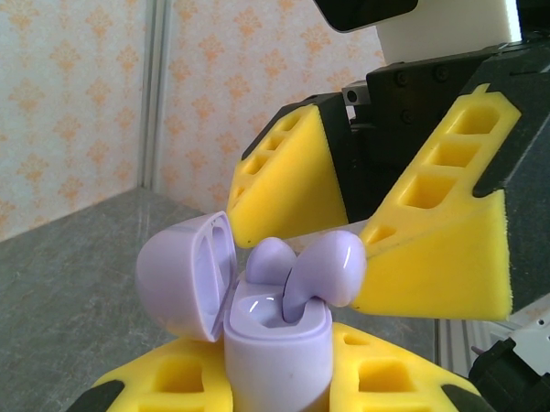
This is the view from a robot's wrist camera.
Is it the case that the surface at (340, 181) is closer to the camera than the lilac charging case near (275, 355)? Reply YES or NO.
NO.

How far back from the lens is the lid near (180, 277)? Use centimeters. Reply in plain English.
The z-distance from the camera to the lid near (180, 277) is 6.6 cm.

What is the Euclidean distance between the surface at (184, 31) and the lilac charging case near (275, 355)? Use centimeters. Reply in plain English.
distance from the surface at (184, 31) to the lilac charging case near (275, 355) is roughly 81.2 cm

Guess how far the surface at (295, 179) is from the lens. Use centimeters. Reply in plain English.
The camera is separated from the surface at (295, 179) by 14.5 cm.

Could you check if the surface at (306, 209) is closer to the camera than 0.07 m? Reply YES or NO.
NO.

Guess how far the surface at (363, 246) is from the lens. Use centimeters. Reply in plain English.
The surface at (363, 246) appears at a camera distance of 8.5 cm.

